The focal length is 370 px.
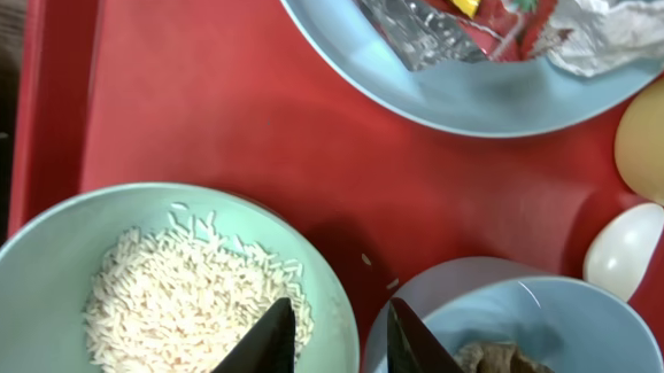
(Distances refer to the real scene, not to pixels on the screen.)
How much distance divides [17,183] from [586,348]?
238mm

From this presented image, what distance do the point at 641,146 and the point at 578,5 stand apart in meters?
0.068

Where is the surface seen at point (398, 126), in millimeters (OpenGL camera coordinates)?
(28, 25, -156)

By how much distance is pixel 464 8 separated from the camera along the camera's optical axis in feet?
0.346

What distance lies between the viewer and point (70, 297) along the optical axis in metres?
0.147

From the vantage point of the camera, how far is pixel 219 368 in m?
0.062

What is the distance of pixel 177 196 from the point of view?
0.149 meters

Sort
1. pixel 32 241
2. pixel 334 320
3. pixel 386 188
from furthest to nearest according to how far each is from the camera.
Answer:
pixel 386 188 > pixel 334 320 > pixel 32 241

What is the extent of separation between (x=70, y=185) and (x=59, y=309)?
4.8 cm

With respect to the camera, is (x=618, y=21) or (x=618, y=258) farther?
(x=618, y=258)

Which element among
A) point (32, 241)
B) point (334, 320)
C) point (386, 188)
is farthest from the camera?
point (386, 188)

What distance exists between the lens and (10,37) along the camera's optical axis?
142 mm

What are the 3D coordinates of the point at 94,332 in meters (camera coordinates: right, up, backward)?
(-0.096, -0.059, -0.153)

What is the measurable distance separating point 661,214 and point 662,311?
51 millimetres

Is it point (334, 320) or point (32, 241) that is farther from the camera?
point (334, 320)

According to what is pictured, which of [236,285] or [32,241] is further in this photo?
[236,285]

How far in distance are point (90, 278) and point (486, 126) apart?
0.169 m

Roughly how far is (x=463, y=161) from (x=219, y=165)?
0.103m

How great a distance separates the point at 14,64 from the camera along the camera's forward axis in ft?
0.473

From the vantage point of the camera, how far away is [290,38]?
0.481 ft

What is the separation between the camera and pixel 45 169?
14.0 cm

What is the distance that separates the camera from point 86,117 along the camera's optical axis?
14.7cm

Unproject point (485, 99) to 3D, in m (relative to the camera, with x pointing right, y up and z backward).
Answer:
(0.063, 0.036, -0.151)
